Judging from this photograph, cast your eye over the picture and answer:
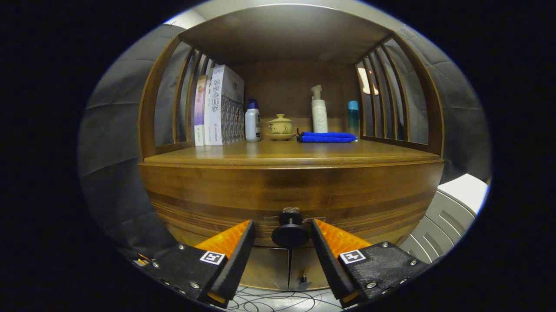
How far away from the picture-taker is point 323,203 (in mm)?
146

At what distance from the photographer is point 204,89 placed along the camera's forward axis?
296mm

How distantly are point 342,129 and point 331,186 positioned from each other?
405 millimetres

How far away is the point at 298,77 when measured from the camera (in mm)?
430

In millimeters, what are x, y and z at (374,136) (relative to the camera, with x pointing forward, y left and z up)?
(373, -293, 91)

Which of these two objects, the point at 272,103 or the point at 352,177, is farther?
the point at 272,103

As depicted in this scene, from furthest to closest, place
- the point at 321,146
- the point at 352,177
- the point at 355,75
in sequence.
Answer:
1. the point at 355,75
2. the point at 321,146
3. the point at 352,177

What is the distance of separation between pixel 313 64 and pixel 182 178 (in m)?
0.579

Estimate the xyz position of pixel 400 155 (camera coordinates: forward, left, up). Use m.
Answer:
(0.143, -0.163, 0.009)

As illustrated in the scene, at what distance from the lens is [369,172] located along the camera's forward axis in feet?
0.448

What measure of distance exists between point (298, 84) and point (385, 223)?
0.524 m

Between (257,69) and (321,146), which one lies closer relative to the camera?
(321,146)

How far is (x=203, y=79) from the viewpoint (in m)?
0.287

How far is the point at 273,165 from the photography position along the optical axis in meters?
0.147

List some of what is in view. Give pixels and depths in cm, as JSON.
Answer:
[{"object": "round black drawer knob", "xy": [290, 232], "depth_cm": 11.4}, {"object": "wooden cabinet", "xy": [286, 190], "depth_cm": 14.5}]

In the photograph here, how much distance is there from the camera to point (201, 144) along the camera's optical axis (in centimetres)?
33.8

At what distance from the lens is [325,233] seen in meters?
0.106

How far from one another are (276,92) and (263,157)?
40.4 cm
